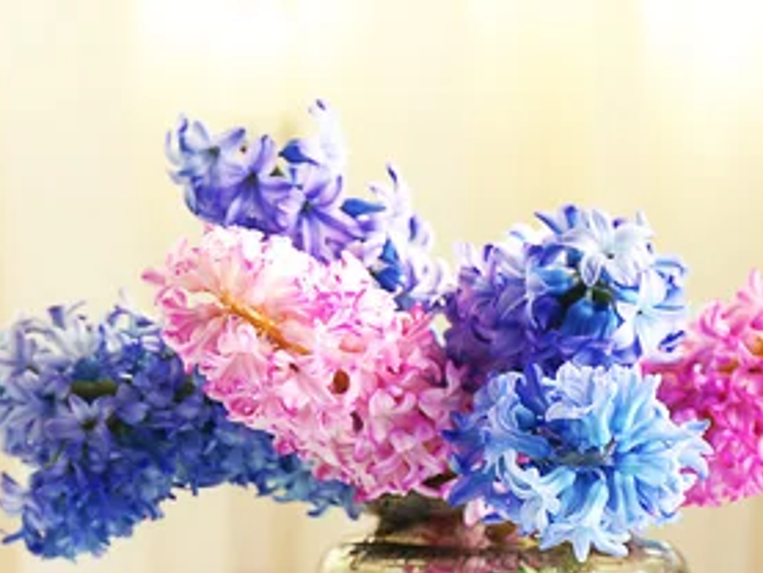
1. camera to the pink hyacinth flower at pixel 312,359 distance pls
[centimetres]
91.5 cm
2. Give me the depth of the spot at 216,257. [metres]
0.908 m
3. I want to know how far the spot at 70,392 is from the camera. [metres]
0.991 m
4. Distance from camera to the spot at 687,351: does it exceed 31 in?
yes
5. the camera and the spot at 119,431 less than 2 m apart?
yes
